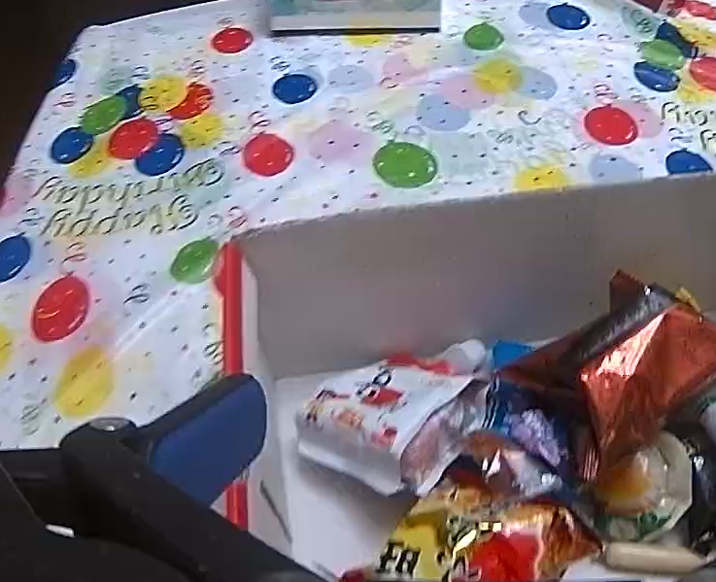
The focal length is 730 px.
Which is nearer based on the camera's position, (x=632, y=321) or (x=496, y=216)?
(x=632, y=321)

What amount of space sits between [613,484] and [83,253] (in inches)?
14.30

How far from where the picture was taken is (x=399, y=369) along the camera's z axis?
0.359 meters

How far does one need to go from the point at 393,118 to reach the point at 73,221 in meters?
0.256

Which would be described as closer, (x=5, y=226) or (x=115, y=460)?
(x=115, y=460)

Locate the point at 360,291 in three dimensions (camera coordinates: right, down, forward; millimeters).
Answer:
(1, 1, 359)

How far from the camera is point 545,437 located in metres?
0.305

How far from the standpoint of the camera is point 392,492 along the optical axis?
318 millimetres

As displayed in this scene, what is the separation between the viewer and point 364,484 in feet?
1.165

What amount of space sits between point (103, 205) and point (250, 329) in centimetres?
25.6

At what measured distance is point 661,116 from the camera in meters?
0.529

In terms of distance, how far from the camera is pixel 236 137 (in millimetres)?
547

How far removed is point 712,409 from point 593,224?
0.109 m

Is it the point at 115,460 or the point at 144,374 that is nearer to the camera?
the point at 115,460

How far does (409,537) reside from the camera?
0.904ft

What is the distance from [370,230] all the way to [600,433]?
0.137 m

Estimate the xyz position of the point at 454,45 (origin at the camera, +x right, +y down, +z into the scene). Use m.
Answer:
(0.082, -0.218, 0.615)

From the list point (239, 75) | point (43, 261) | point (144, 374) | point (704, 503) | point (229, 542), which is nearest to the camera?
point (229, 542)

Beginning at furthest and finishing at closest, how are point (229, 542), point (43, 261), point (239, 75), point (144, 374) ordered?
point (239, 75), point (43, 261), point (144, 374), point (229, 542)

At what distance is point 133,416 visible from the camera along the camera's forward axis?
390 millimetres

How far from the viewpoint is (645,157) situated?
1.632 feet

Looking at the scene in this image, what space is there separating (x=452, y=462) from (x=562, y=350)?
75mm

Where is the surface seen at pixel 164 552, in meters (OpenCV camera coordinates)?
(-0.022, 0.028, 0.073)
